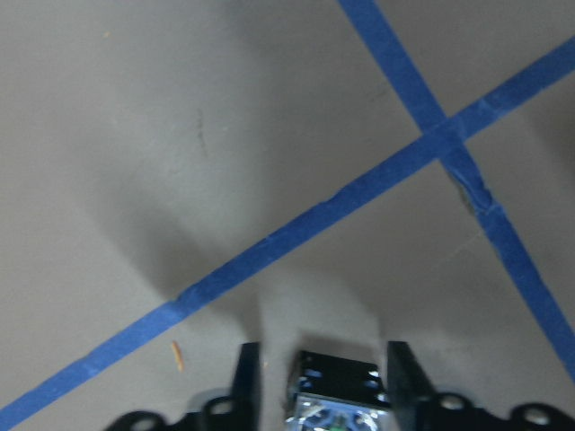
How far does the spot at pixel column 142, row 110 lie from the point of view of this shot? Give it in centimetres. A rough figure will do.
15 centimeters
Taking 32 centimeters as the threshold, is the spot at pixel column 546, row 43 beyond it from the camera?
no
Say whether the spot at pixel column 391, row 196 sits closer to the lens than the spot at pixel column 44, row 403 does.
yes
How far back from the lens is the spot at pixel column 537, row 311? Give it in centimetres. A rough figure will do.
16 centimeters
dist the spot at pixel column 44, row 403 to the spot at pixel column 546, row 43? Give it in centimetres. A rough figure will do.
24 centimeters
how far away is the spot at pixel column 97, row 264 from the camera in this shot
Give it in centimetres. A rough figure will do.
17 centimeters
